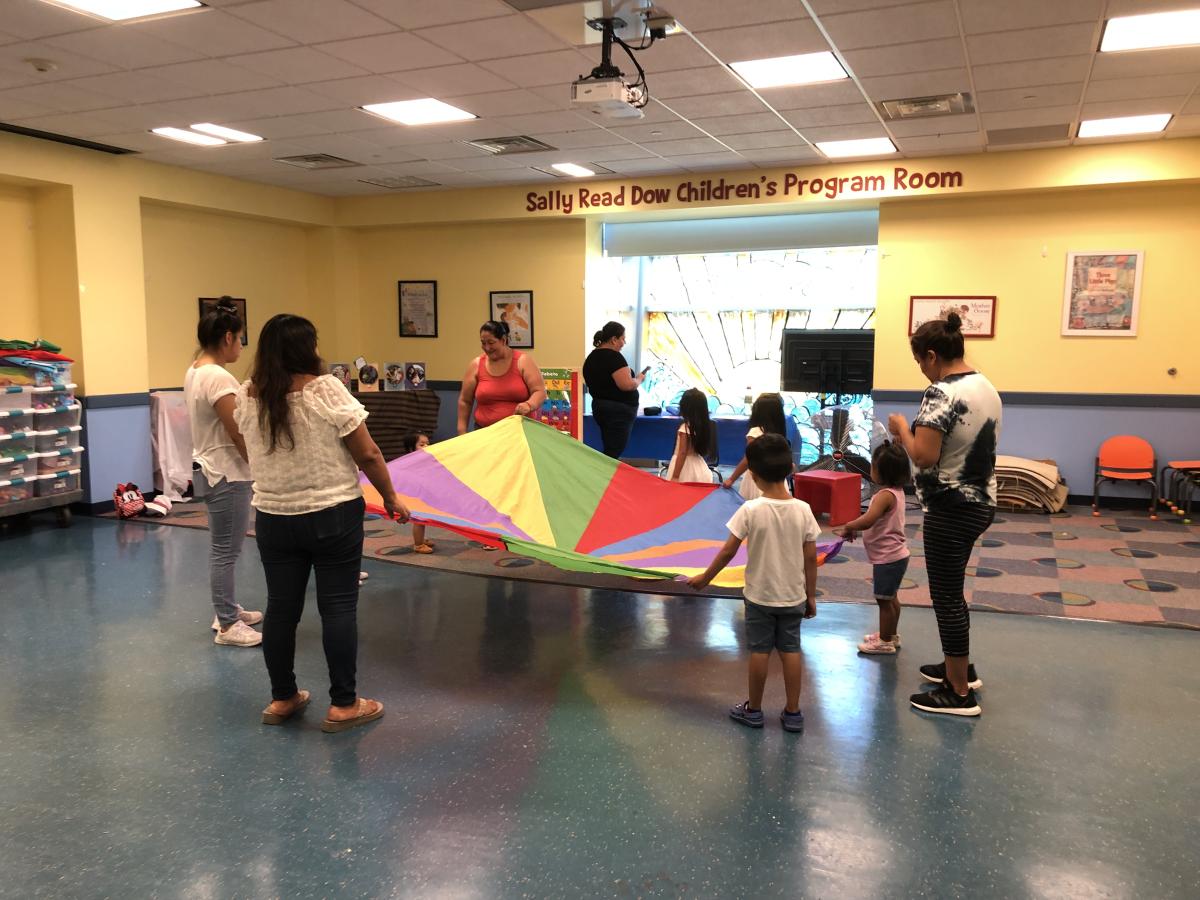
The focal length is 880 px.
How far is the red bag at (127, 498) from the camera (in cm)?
694.1
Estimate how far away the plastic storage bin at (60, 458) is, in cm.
667.2
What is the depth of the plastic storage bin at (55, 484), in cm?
662.5
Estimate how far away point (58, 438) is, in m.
6.660
